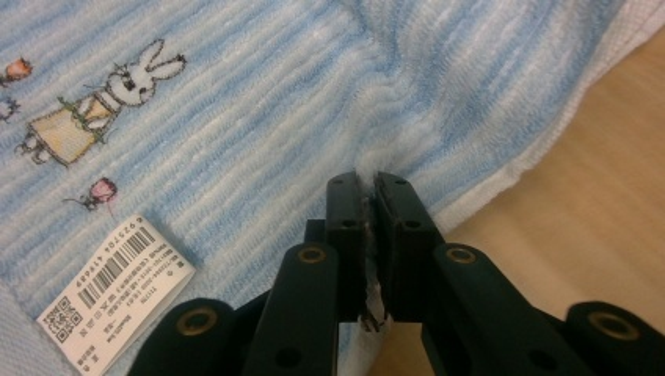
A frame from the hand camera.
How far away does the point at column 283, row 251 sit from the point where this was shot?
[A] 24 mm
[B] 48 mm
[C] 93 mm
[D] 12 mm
C
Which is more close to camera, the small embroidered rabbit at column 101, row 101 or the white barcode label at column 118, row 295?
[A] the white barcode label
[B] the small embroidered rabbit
A
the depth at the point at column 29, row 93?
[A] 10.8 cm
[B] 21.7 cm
A
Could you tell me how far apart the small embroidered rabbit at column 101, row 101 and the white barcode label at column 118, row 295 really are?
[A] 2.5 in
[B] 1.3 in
A
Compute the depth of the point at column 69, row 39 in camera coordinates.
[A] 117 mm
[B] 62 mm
A
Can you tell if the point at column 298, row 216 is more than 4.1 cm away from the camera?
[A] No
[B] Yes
B
